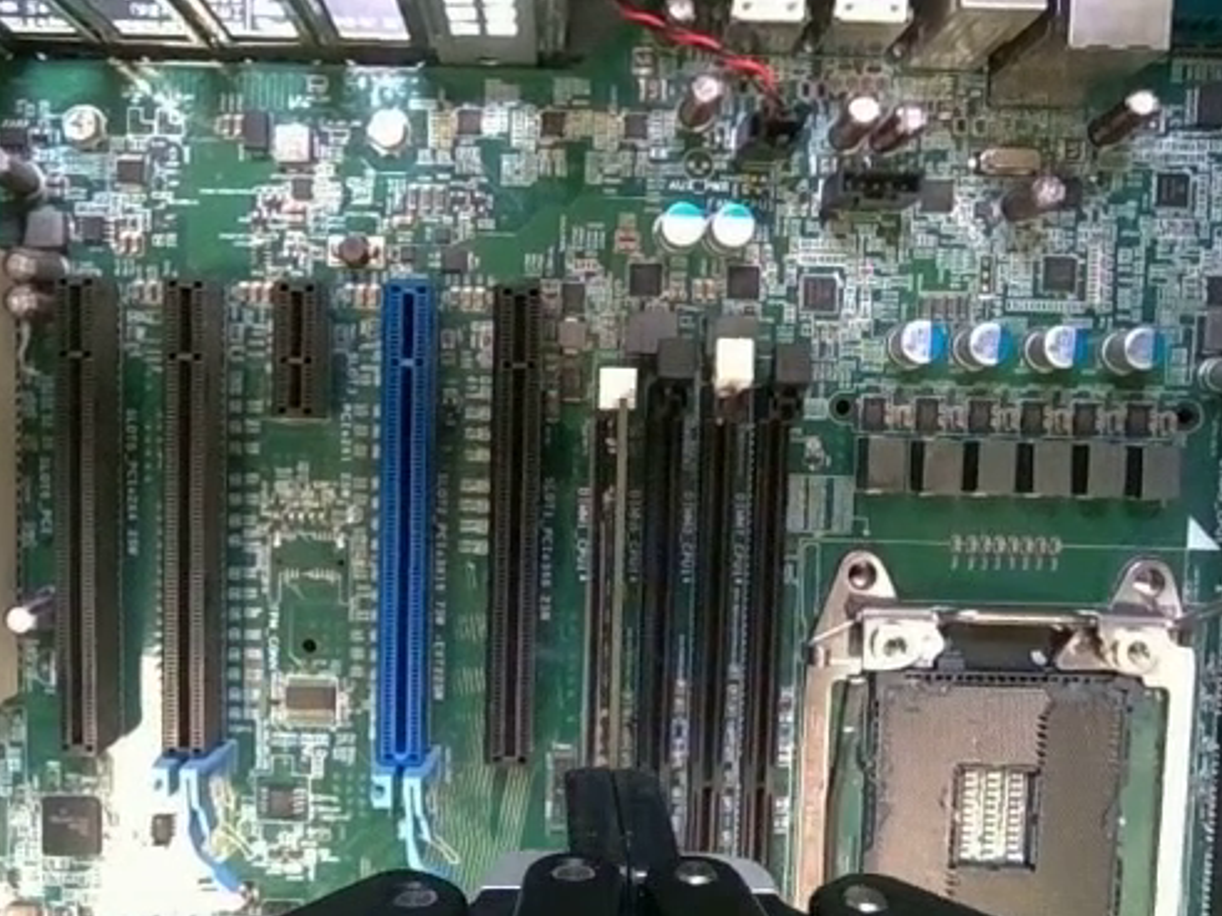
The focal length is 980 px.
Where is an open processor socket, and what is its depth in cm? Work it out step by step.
Position in the image: (999, 777)
Opposite edges: (803, 755), (1189, 771)
Apparent span = √((1189 − 803)² + (771 − 755)²) = 386 px
Actual span ≈ 7.6 cm
Depth = focal length × actual span ÷ apparent span = 980 × 7.6 ÷ 386 = 19.3 cm
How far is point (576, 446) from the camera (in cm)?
18.9
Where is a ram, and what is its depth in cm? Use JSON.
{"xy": [611, 613], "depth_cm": 19.0}
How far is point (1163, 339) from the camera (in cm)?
18.1
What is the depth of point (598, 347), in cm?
18.8
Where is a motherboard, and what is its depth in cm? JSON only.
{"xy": [317, 613], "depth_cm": 19.2}
